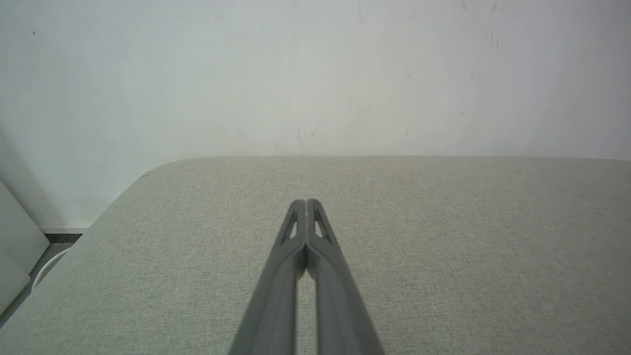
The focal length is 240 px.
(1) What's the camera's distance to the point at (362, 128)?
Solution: 587 millimetres
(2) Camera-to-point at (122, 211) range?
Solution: 325 millimetres
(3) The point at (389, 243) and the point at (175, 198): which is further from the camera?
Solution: the point at (175, 198)
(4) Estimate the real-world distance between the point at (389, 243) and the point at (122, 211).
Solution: 348 millimetres
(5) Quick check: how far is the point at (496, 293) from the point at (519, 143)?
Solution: 602 millimetres
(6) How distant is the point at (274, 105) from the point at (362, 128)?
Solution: 214 millimetres
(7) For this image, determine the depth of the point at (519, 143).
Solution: 628 millimetres
